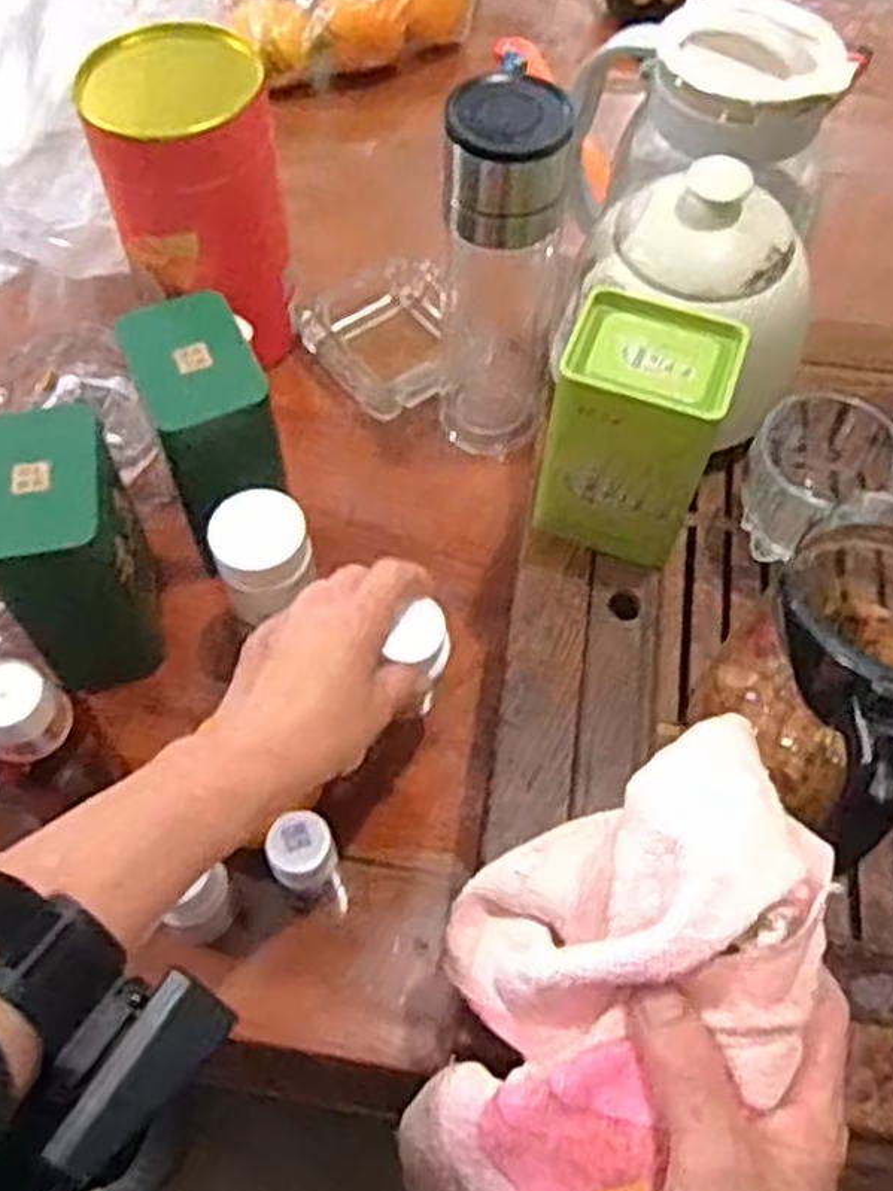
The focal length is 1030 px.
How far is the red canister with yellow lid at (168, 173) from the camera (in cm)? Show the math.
Endpoints: (197, 20), (263, 364)
Physical size ≈ 22.1 cm
Size in pixels = √((263 − 197)² + (364 − 20)²) = 350 px
Depth = focal length × physical size ÷ size in pixels = 1030 × 22.1 ÷ 350 = 65.0 cm
